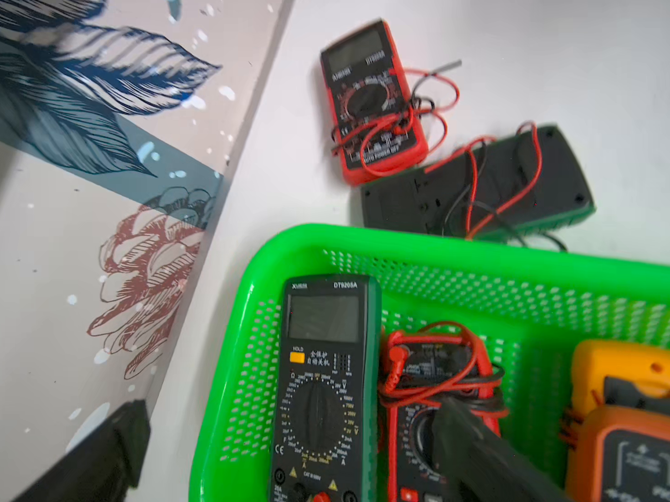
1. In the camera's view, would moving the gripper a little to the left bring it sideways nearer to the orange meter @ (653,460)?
no
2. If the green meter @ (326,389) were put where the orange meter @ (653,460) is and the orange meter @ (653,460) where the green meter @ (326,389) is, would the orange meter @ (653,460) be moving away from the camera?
yes
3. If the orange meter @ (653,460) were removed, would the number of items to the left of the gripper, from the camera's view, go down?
no
